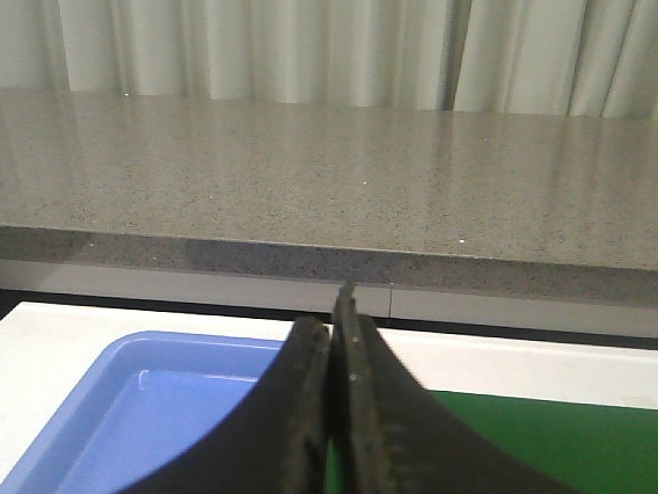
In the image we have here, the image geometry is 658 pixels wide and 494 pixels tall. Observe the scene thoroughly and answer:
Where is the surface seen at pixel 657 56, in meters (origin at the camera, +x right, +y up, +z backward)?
(0.616, 0.358, -1.059)

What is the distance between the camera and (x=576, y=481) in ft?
1.213

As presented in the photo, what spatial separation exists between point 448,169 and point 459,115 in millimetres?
336

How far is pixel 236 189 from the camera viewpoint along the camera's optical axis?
0.724 m

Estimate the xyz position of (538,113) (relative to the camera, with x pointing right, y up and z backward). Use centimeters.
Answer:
(41.0, 26.2, -110.6)

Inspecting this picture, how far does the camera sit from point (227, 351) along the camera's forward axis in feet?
1.773

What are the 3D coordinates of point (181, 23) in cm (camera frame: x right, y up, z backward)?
(-29.5, 44.6, -112.5)

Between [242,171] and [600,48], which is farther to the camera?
[600,48]

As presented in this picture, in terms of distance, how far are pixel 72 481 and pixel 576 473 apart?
0.359 m

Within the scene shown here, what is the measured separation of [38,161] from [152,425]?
1.595 feet

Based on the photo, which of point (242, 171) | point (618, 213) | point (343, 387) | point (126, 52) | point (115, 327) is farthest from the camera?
point (126, 52)

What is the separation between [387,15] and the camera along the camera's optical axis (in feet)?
3.460

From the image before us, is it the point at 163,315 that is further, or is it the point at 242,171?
the point at 242,171

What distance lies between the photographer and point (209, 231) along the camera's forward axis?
2.022ft

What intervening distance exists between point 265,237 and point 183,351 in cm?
14.3

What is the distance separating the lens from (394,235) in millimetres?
615

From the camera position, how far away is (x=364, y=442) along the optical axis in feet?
0.240

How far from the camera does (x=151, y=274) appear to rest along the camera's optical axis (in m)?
0.634

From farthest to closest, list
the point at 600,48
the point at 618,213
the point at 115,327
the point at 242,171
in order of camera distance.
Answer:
the point at 600,48, the point at 242,171, the point at 618,213, the point at 115,327

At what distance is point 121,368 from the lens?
1.745ft

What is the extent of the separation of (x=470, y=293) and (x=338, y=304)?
49.2 centimetres

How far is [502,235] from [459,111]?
1.852ft
